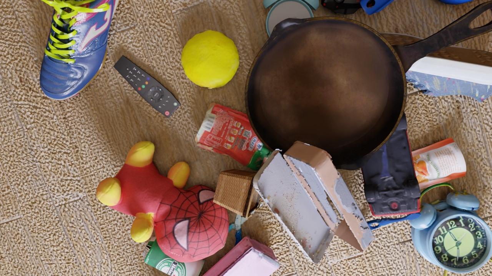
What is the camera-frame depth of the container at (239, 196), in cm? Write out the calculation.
Opposite edges: (245, 170), (245, 217)
Physical span across the view ≈ 7.6 cm
Apparent span = 217 - 170 = 47 px
Focal length ≈ 350 px
Depth = focal length · physical span / apparent span = 350 · 7.6 / 47 = 56.6 cm
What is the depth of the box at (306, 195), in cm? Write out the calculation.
Opposite edges: (299, 141), (360, 250)
Physical span across the view ≈ 19.0 cm
Apparent span = √((360 - 299)² + (250 - 141)²) = 125 px
Depth = focal length · physical span / apparent span = 350 · 19.0 / 125 = 53.2 cm
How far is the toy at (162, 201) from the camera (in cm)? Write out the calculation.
Opposite edges: (129, 150), (223, 247)
Physical span across the view ≈ 22.0 cm
Apparent span = √((223 - 129)² + (247 - 150)²) = 135 px
Depth = focal length · physical span / apparent span = 350 · 22.0 / 135 = 57.0 cm
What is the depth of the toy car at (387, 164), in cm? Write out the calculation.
Opposite edges: (400, 120), (418, 212)
Physical span across the view ≈ 15.3 cm
Apparent span = √((418 - 400)² + (212 - 120)²) = 94 px
Depth = focal length · physical span / apparent span = 350 · 15.3 / 94 = 57.0 cm
